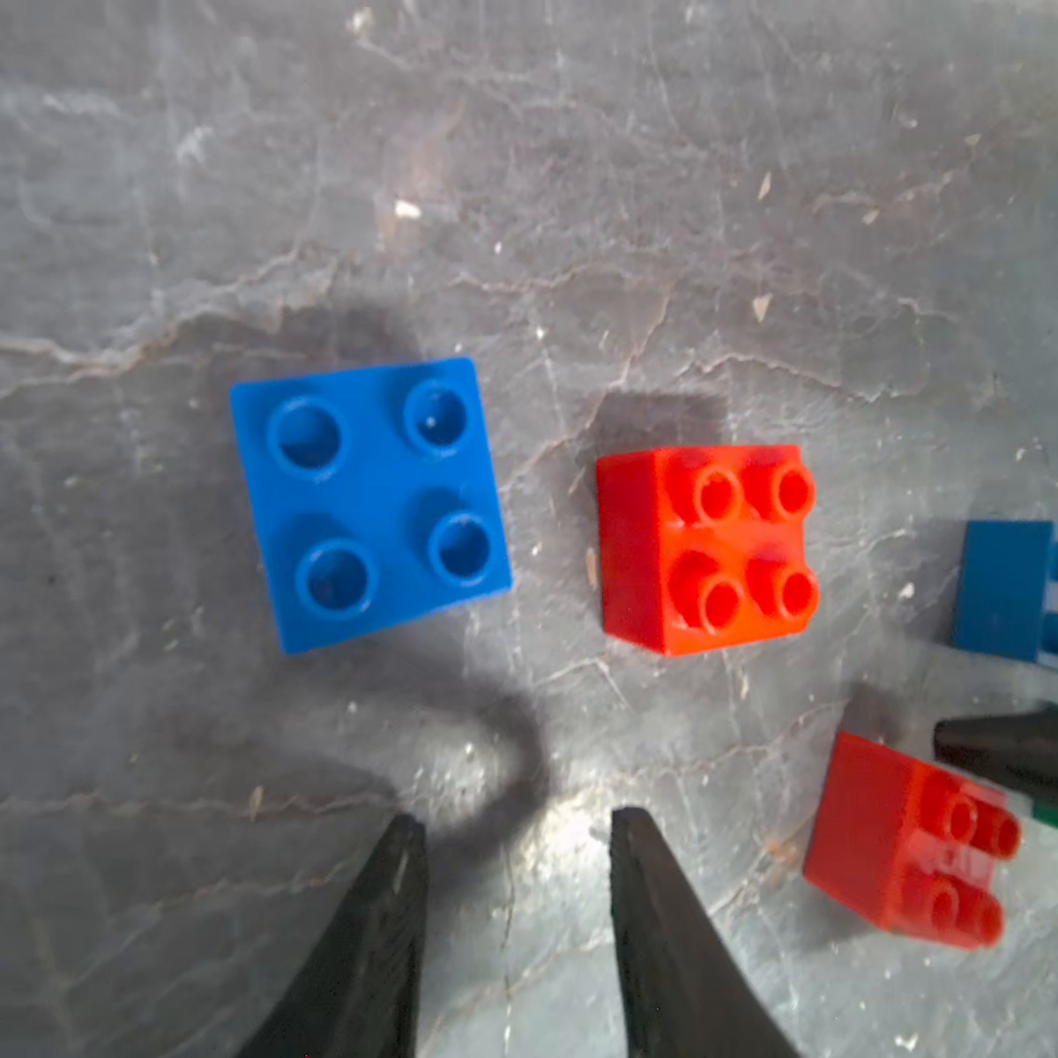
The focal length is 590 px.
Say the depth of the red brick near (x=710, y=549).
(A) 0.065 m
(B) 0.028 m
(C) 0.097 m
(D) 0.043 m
C
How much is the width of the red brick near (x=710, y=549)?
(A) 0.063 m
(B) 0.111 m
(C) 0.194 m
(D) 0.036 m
D
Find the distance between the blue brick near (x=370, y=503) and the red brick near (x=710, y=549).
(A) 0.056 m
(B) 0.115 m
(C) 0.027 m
A
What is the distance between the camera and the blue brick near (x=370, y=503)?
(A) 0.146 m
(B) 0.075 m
B
